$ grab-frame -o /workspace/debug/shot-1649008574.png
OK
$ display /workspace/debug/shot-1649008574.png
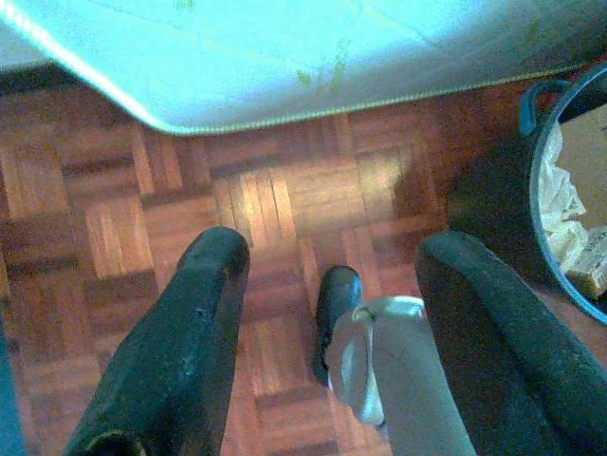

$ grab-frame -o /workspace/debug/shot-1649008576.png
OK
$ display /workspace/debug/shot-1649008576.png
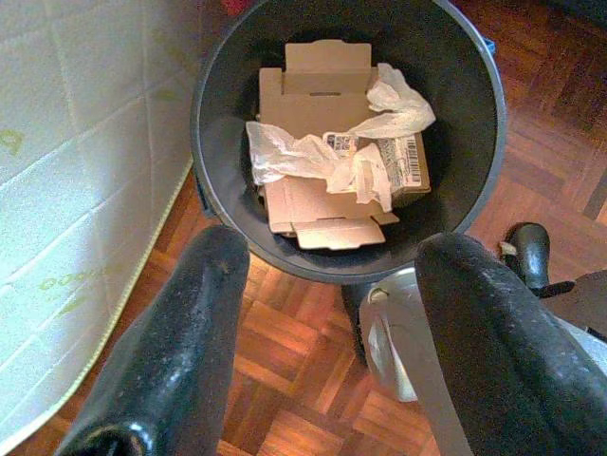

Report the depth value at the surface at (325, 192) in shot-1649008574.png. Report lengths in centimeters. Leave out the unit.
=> 64.4
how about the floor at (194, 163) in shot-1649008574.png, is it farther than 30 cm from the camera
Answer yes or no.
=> Yes.
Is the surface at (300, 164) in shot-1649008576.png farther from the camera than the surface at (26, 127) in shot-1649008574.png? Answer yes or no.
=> No.
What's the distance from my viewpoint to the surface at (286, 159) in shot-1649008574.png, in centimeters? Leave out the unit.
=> 64.1
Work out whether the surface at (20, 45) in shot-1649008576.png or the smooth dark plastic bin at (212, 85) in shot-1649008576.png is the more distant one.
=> smooth dark plastic bin at (212, 85) in shot-1649008576.png
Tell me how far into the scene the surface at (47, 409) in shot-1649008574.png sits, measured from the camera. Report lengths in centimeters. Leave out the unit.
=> 63.7
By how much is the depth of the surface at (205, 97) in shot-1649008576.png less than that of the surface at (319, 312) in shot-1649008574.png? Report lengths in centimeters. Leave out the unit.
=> 26.4
